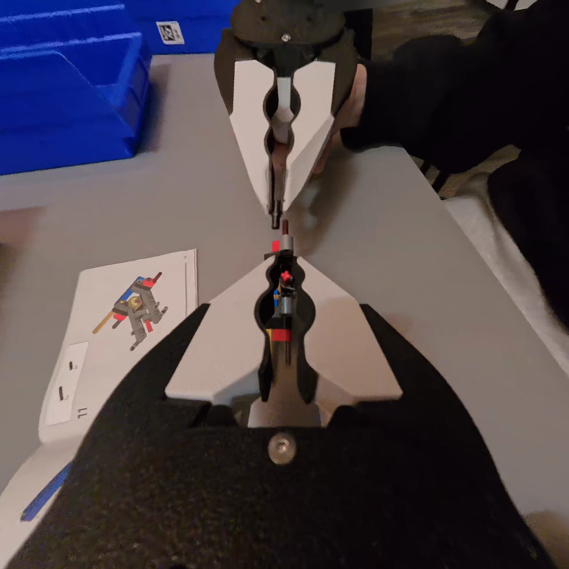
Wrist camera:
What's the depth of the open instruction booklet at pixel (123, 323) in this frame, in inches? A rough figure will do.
approximately 8 in
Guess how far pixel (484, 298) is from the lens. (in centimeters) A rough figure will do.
approximately 19 cm
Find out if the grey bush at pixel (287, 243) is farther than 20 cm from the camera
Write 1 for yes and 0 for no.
0
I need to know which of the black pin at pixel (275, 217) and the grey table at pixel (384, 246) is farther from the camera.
the grey table
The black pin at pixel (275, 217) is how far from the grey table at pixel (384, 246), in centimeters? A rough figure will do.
approximately 13 cm
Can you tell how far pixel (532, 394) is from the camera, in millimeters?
approximately 159 mm
